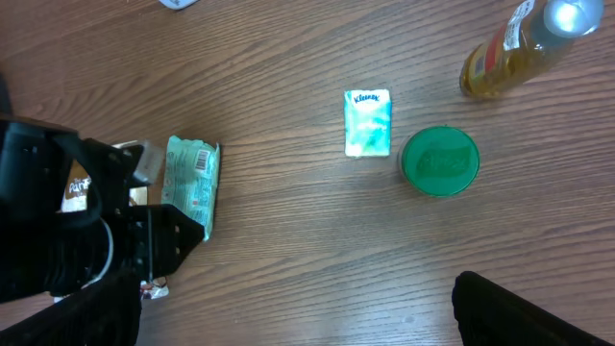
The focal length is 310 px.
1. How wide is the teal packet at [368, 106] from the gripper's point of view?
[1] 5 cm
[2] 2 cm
[1] 5 cm
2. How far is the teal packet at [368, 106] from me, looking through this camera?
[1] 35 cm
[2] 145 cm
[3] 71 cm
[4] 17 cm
[1] 35 cm
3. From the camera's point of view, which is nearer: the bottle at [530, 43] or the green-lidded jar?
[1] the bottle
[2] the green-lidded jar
[1] the bottle
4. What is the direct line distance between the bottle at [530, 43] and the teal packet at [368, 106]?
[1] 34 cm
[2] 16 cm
[2] 16 cm
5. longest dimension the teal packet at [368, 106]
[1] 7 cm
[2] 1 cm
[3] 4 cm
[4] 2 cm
[1] 7 cm
